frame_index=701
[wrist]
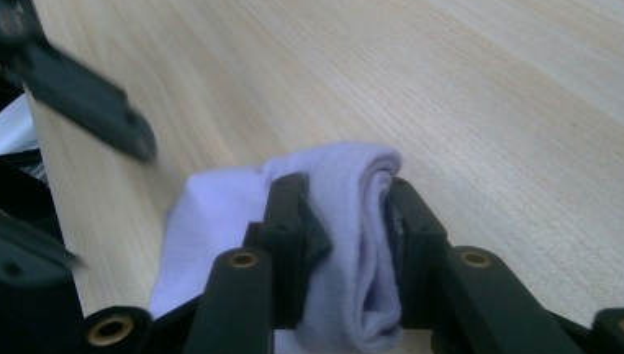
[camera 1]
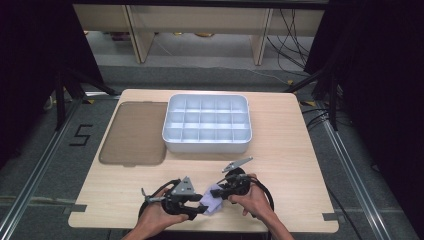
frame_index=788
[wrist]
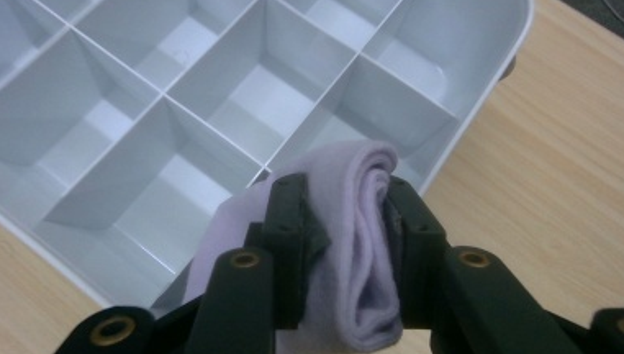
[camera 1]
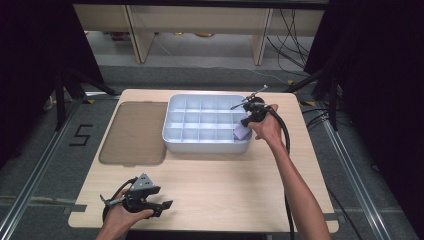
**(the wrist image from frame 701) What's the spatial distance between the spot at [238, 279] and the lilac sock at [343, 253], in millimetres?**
24 mm

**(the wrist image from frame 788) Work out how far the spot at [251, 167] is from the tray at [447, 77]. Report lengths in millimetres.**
155 mm

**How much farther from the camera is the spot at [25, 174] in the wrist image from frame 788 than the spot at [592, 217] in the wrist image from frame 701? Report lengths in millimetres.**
96 mm

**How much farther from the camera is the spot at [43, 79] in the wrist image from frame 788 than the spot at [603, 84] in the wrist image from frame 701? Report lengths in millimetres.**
70 mm

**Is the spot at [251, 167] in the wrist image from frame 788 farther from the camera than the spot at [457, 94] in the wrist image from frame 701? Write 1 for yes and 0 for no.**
1

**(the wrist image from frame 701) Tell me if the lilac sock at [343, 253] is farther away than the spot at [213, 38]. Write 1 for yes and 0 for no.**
0

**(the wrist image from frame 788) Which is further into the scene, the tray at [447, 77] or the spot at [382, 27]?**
The tray at [447, 77]

